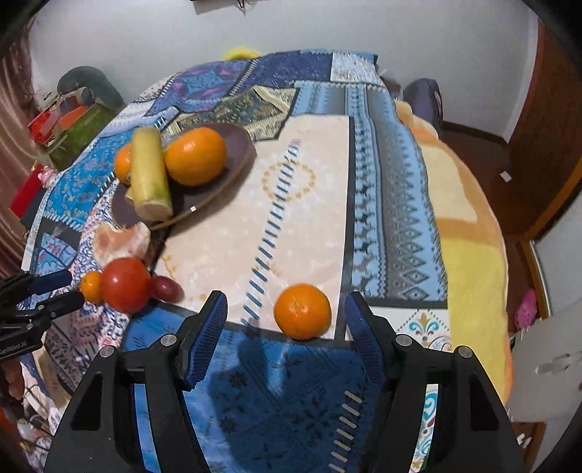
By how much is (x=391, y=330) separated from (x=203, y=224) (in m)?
0.18

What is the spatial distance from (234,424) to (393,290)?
149mm

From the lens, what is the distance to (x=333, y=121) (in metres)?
0.27

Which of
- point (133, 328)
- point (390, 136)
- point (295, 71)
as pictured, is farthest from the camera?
point (295, 71)

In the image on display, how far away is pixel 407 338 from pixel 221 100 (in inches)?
18.77

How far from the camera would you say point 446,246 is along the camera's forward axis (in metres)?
0.16

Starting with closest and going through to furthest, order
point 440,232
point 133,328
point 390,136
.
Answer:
point 133,328 → point 440,232 → point 390,136

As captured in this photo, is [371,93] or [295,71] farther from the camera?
[295,71]

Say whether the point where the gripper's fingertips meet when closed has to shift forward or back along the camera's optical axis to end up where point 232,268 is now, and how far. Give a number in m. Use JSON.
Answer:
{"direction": "forward", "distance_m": 0.047}

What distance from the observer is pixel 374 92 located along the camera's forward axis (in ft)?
1.05

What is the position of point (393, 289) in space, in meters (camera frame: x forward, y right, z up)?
(0.150, 0.081, -0.036)

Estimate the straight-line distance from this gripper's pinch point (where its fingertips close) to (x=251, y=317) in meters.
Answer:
0.04

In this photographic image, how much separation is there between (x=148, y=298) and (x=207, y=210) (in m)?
0.10

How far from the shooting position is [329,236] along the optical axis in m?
0.18

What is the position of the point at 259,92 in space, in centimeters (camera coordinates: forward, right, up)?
(34.7, -4.6, 27.4)

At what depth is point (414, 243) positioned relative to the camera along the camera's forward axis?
0.17 m

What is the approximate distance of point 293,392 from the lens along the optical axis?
0.410 ft

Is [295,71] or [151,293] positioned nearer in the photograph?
[151,293]

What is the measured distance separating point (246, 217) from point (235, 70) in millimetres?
474

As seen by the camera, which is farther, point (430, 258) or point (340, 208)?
point (340, 208)

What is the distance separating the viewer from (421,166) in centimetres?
20.1

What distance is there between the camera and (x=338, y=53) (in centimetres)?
37.8

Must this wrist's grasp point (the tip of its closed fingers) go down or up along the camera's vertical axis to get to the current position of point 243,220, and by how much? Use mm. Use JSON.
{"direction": "up", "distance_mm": 55}

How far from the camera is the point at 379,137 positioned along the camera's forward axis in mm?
233

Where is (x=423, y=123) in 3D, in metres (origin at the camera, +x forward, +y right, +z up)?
(0.325, 0.265, 0.225)

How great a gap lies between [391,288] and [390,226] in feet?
0.19

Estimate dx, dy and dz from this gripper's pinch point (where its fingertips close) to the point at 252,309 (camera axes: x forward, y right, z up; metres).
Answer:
(0.030, -0.025, -0.013)
